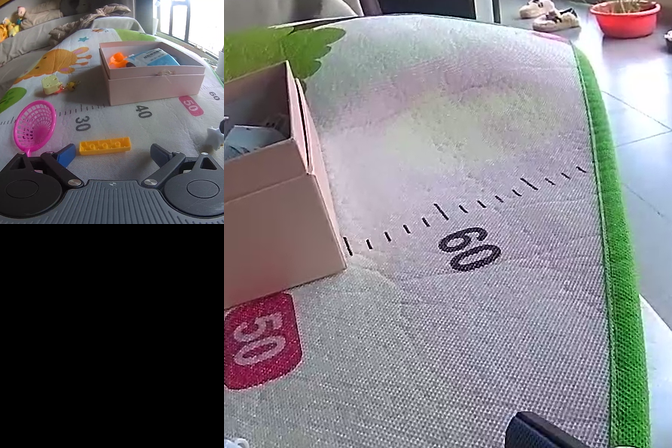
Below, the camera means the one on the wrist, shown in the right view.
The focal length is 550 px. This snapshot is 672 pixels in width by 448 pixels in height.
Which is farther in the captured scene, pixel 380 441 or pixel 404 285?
pixel 404 285

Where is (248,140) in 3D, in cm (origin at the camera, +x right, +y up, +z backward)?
(-11.6, 5.1, -31.6)

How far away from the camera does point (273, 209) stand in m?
0.23

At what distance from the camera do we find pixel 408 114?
1.359 ft

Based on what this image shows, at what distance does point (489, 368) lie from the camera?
0.19 meters

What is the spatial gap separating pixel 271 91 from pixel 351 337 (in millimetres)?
243

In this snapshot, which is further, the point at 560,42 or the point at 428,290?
the point at 560,42

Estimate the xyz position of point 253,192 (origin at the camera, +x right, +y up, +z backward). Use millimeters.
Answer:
(-82, 14, -228)

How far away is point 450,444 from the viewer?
0.540ft

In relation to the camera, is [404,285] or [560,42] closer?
[404,285]

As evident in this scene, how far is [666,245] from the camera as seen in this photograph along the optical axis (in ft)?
3.75

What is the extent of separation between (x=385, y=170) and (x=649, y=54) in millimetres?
2168

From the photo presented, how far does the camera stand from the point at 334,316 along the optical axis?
9.12 inches

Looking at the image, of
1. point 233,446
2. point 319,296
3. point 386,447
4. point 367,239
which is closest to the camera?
point 233,446

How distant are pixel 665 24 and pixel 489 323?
2711mm

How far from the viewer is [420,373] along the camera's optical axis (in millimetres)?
195

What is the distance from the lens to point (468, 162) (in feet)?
1.12

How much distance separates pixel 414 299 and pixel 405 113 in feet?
0.72

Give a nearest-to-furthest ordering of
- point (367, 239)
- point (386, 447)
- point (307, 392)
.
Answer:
point (386, 447), point (307, 392), point (367, 239)

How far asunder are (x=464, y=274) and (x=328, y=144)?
7.99 inches

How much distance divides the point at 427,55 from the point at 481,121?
0.12 meters

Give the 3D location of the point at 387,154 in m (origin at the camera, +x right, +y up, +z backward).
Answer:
(-0.039, 0.046, -0.368)

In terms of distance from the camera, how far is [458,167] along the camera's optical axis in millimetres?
337
